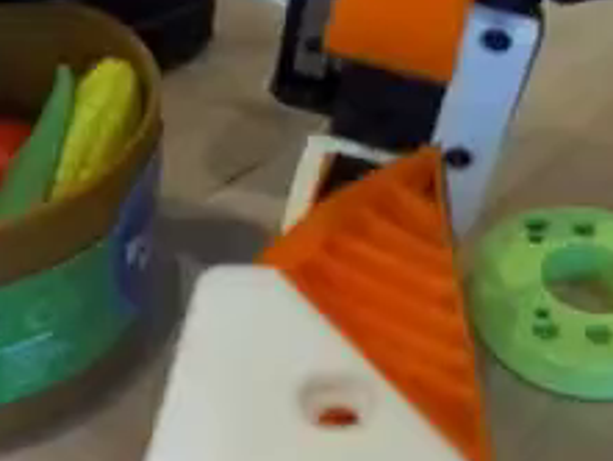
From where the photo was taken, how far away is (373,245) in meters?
0.142

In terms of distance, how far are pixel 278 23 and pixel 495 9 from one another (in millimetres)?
319

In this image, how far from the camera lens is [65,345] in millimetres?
322

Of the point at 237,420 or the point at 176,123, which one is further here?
the point at 176,123

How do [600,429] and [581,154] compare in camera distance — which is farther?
[581,154]

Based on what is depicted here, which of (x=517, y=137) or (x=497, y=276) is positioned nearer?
(x=497, y=276)

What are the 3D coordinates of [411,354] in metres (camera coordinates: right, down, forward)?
(0.012, 0.014, 0.118)

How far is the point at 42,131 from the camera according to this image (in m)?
0.322

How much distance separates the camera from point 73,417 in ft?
1.163

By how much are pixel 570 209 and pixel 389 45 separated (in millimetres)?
262

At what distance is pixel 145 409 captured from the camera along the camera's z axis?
1.172ft

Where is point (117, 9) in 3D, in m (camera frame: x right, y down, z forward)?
(-0.083, -0.099, 0.466)

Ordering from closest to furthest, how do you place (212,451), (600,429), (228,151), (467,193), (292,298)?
1. (212,451)
2. (292,298)
3. (467,193)
4. (600,429)
5. (228,151)

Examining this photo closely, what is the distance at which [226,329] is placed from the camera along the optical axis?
12.2 cm

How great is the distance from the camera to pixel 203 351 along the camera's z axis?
0.119m

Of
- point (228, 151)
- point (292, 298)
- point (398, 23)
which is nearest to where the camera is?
point (292, 298)

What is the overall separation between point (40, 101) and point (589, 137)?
0.817ft

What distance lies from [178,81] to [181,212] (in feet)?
0.319

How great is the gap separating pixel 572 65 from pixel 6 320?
0.334 m

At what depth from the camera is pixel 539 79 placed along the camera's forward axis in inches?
20.15

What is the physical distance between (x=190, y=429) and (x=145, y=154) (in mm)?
212

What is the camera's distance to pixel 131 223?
320 millimetres

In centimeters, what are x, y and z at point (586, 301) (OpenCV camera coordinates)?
(10.9, 2.8, 38.7)
